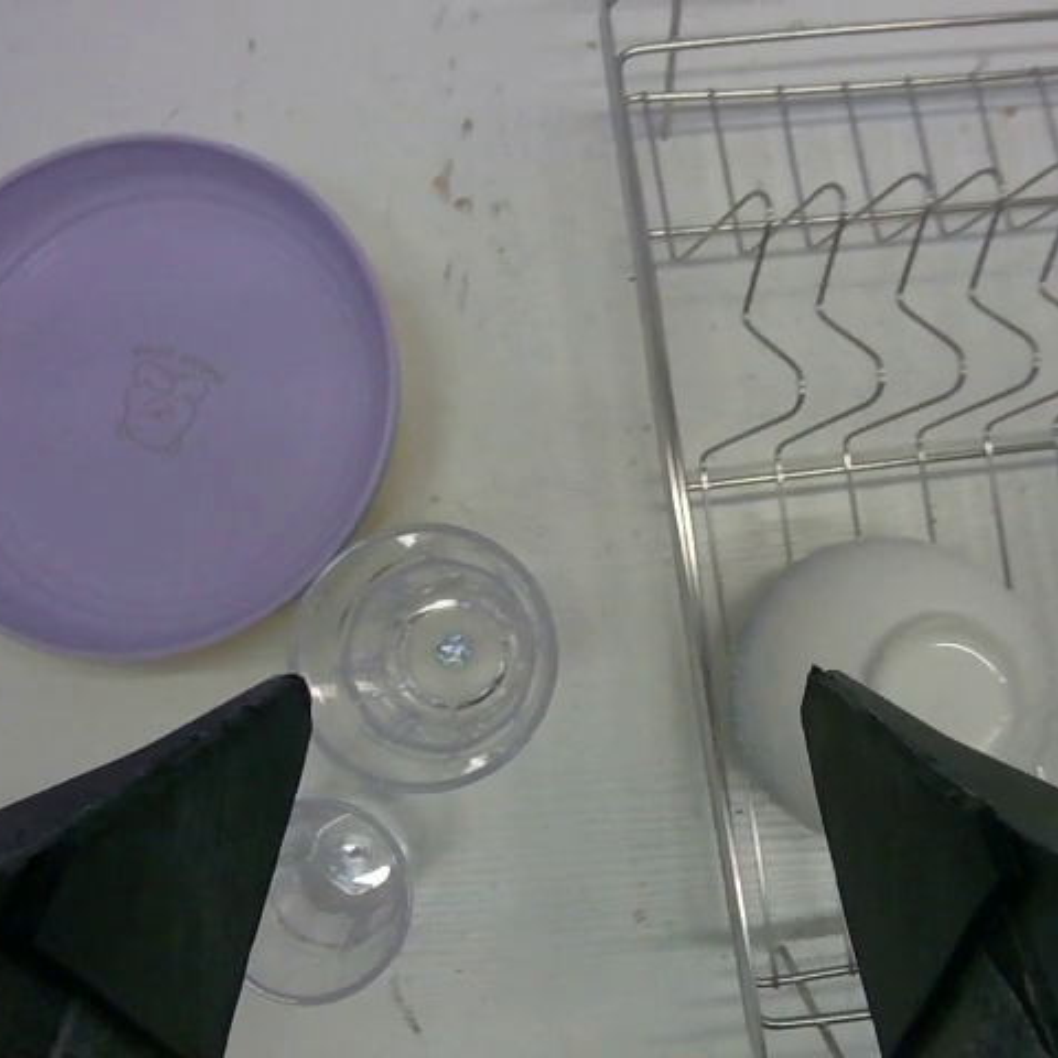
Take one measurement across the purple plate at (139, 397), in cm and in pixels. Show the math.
Real size ≈ 19.7 cm
Opposite edges: (147, 137), (147, 655)
Size in the image = 655 − 137 = 518 px
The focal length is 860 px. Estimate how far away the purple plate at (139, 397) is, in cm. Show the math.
Depth = focal length × real size / size in the image = 860 × 19.7 / 518 = 32.7 cm
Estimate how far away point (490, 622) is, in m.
0.356
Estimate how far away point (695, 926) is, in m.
0.347
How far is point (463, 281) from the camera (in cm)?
37.5
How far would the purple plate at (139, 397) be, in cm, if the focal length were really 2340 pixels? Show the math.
Depth = focal length × real size / size in the image = 2340 × 19.7 / 518 = 89.0 cm
